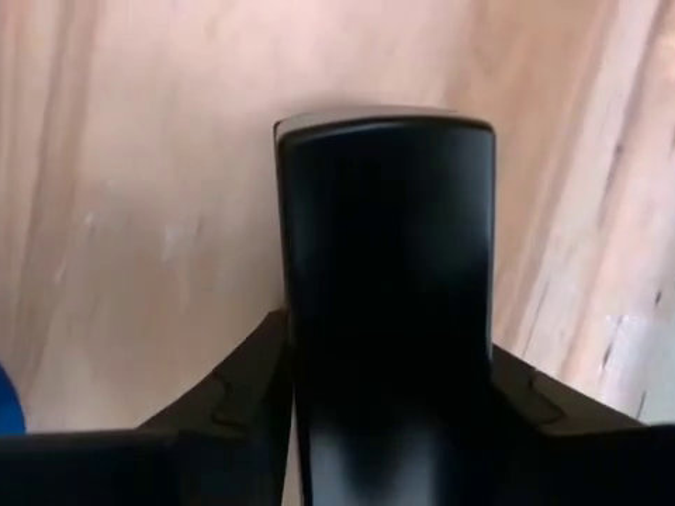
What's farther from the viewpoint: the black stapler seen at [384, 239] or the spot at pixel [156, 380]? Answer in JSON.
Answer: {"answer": "spot at pixel [156, 380]"}
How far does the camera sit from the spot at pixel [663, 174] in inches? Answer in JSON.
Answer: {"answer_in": 3.9}
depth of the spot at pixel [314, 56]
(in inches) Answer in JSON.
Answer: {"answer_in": 3.5}
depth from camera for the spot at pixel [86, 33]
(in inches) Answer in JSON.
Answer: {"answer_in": 3.4}
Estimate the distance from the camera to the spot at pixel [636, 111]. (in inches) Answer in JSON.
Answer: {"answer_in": 3.8}
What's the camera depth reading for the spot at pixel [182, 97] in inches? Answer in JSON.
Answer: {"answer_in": 3.5}
